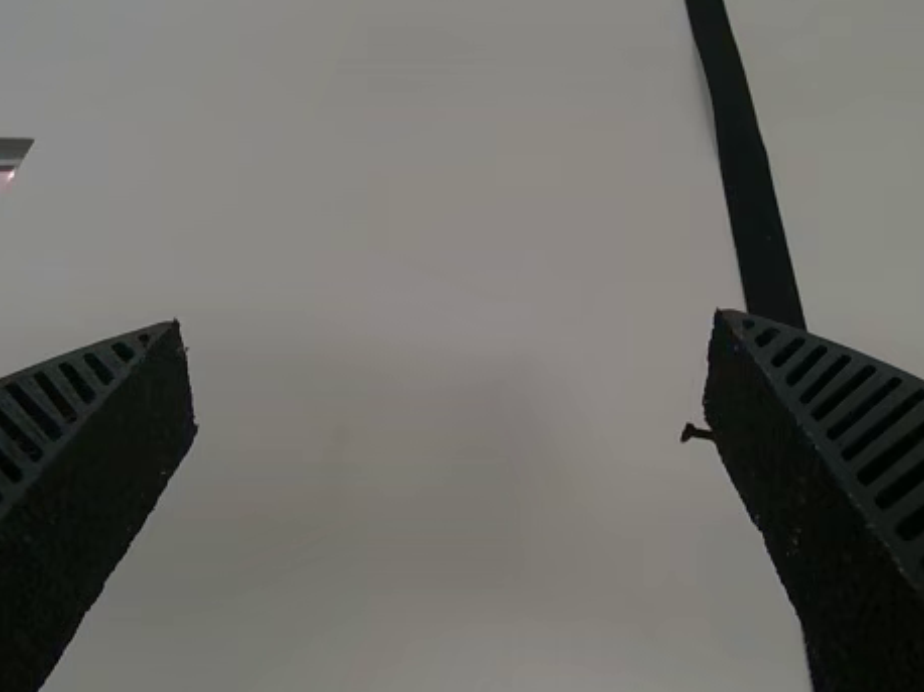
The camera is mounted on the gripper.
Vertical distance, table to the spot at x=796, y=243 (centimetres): 0.0
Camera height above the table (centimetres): 27.0
